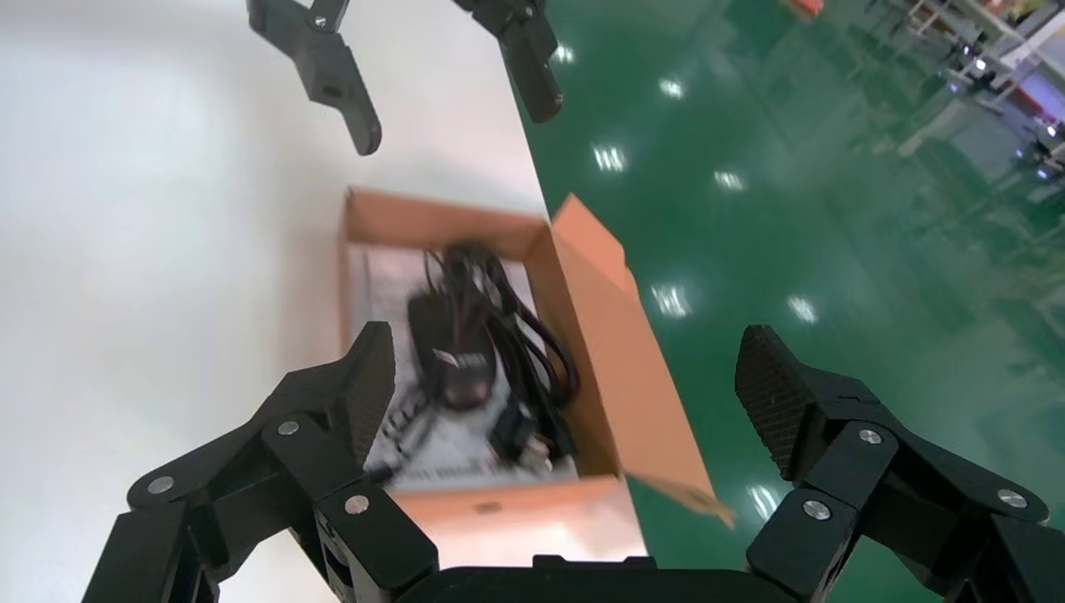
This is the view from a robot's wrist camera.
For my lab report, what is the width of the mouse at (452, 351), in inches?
2.3 inches.
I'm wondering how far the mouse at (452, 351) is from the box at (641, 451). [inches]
7.0 inches.
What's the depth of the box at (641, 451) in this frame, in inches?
17.8 inches.
